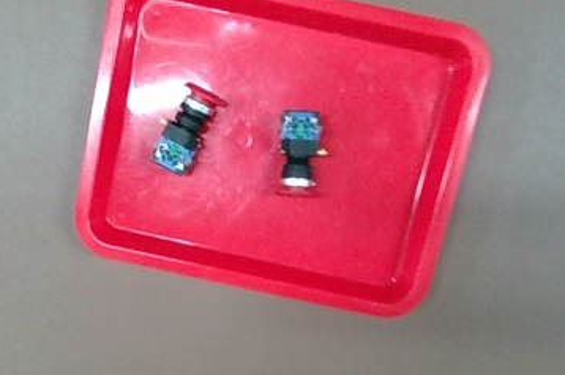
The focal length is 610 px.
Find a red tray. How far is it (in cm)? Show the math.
Pixel: (393, 79)
Edges: (93, 101), (459, 178)
Span in pixels = sqrt((459 - 93)^2 + (178 - 101)^2) = 374 px
Actual span ≈ 33.2 cm
Depth = focal length * actual span / span in pixels = 610 * 33.2 / 374 = 54.1 cm
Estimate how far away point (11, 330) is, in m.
0.623
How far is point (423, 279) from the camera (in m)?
0.560
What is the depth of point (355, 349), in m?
0.610
